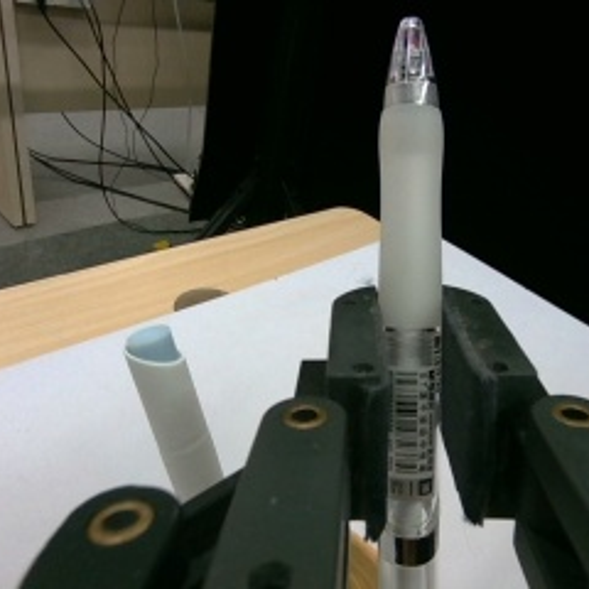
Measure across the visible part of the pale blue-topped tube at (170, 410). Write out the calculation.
Real size ≈ 1.2 cm
Endpoints: (149, 418), (197, 401)
Apparent size = √((197 − 149)² + (418 − 401)²) = 51 px
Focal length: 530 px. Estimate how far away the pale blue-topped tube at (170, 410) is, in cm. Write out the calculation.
Distance from the camera = focal length × real size / apparent size = 530 × 1.2 / 51 = 12.5 cm
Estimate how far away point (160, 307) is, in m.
0.39
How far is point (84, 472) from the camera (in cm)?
24.9
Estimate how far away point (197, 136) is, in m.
1.93
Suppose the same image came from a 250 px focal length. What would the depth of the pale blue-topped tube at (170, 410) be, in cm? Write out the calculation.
Distance from the camera = focal length × real size / apparent size = 250 × 1.2 / 51 = 5.9 cm
